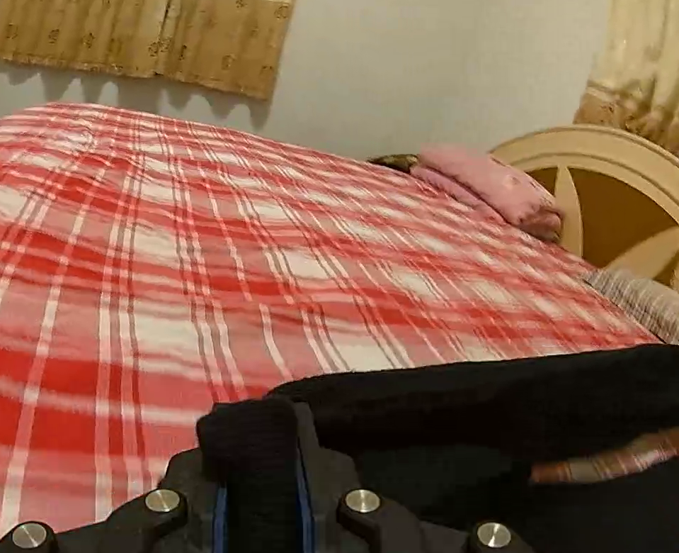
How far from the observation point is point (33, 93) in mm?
1710

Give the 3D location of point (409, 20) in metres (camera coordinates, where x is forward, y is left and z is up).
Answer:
(2.336, -0.497, 1.554)

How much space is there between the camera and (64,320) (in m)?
0.233

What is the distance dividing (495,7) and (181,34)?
69.66 inches

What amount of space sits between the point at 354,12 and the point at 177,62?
3.463ft

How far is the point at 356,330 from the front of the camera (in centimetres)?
39.6

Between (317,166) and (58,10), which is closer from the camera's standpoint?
(317,166)

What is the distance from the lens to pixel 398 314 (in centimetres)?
45.9

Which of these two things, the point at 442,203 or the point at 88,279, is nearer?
the point at 88,279

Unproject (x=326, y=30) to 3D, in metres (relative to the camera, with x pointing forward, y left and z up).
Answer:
(2.203, 0.013, 1.395)

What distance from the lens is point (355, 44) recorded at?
7.540ft

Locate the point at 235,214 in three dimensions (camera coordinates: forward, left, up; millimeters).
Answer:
(567, 137, 84)

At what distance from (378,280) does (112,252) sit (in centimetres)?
31.0

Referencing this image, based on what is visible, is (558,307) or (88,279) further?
(558,307)

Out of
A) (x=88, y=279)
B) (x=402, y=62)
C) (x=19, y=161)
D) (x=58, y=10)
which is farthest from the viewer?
(x=402, y=62)

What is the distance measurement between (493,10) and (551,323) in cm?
226.7

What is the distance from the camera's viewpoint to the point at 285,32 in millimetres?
2090

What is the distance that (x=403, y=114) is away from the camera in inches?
102.51

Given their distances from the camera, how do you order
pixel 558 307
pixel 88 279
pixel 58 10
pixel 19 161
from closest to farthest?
pixel 88 279, pixel 19 161, pixel 558 307, pixel 58 10

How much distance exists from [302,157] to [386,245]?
0.744 metres

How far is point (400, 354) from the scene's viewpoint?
0.385 metres

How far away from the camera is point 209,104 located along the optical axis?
85.34 inches

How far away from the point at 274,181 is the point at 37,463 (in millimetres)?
758
